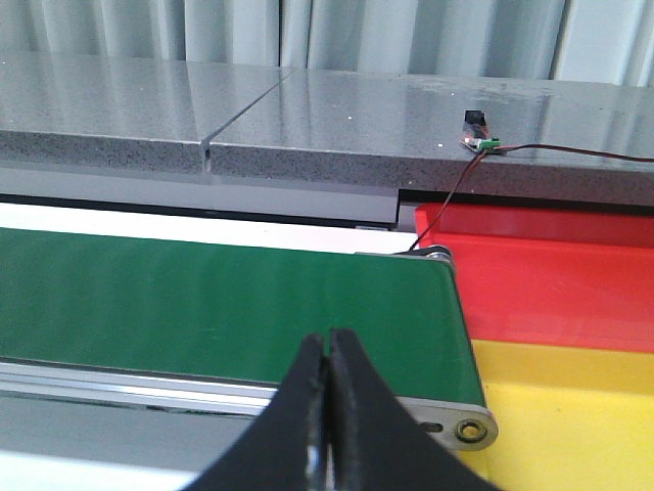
Q1. Depth ordering question: the surface at (523, 184) in front of the surface at (16, 411) relative to the camera? Write 1 for yes and 0 for no.
A1. 0

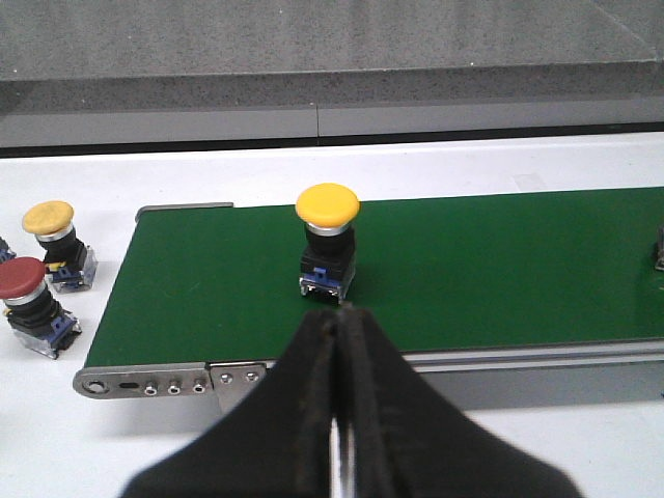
Q2. Depth ordering question: the surface at (459, 212) in front of the surface at (226, 88) relative to the camera? Write 1 for yes and 0 for no.
A2. 1

